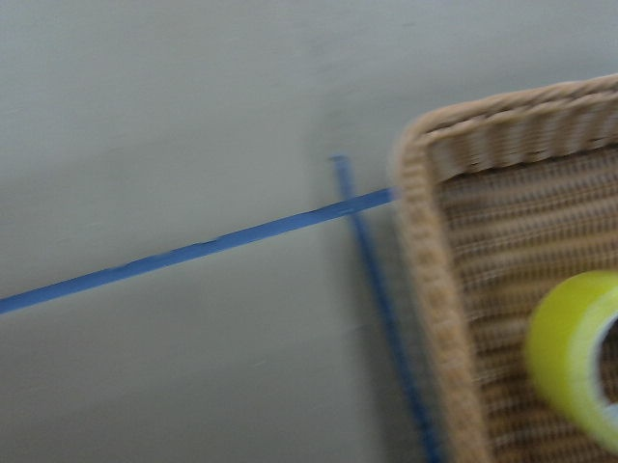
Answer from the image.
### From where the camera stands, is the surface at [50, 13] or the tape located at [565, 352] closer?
It looks like the tape located at [565, 352] is nearer.

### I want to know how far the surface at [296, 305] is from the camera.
29 cm or so.

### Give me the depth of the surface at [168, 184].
30 cm, roughly.

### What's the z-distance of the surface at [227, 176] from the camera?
Somewhere near 30 cm.

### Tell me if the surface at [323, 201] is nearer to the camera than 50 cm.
yes

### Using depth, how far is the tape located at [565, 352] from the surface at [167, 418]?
Around 25 cm.

